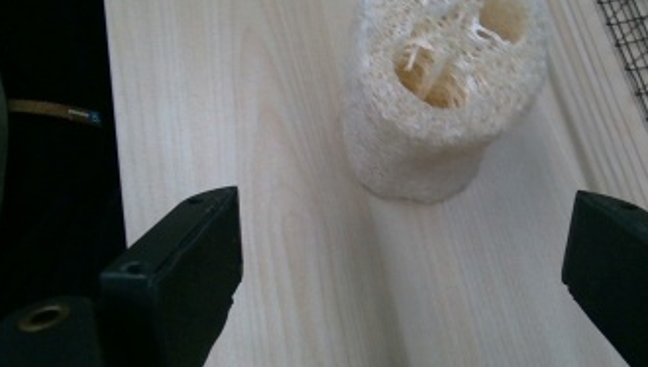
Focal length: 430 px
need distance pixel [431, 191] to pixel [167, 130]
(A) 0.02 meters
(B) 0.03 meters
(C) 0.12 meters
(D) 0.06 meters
(C)

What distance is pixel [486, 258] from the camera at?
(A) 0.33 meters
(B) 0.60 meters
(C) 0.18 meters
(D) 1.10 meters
(C)

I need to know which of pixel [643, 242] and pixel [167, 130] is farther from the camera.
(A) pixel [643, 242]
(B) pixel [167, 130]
(B)

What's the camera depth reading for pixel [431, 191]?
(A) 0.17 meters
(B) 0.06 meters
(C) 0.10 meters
(A)

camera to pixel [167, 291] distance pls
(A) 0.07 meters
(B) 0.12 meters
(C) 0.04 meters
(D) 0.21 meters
(A)

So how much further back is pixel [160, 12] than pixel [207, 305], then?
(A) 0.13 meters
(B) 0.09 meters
(A)

